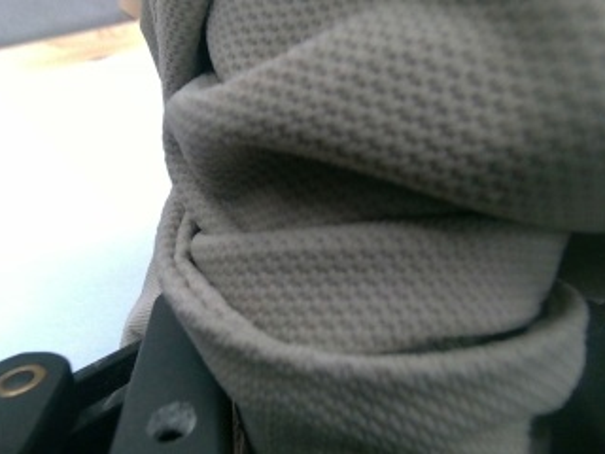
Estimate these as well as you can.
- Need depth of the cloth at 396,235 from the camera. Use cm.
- 6 centimeters
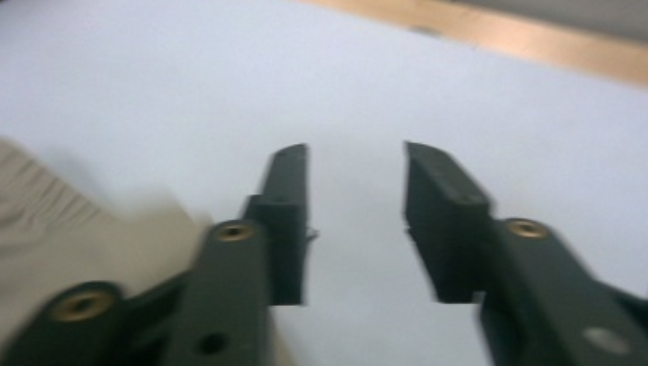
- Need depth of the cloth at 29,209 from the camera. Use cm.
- 20 centimeters
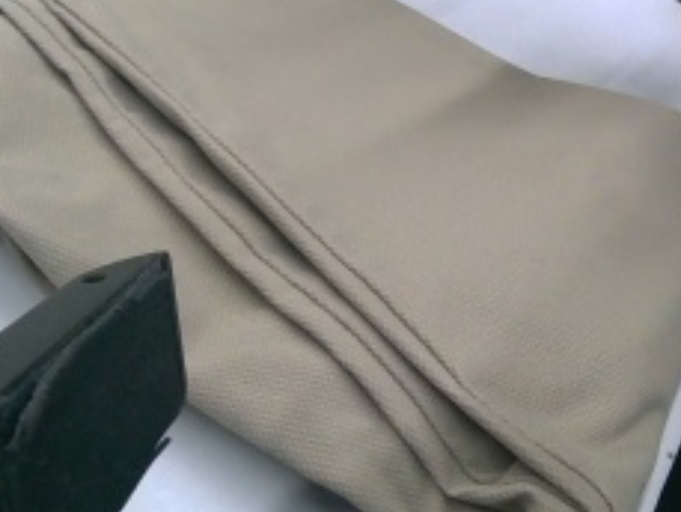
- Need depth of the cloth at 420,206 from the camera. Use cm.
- 19 centimeters
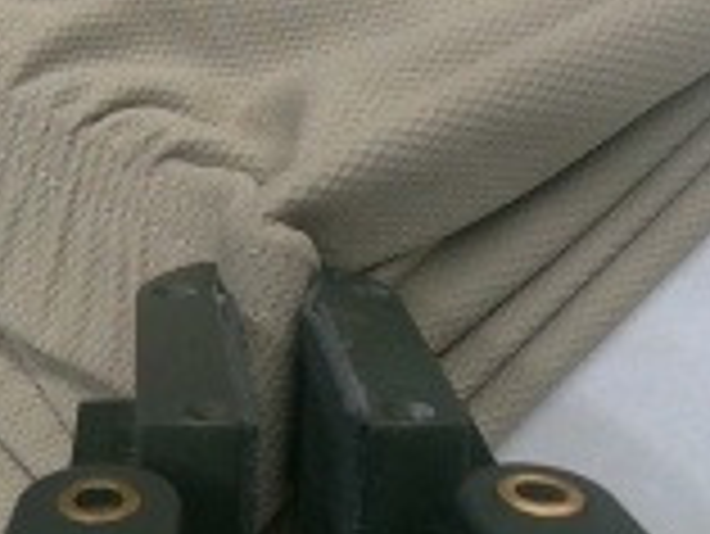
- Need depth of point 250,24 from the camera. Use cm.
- 13 centimeters
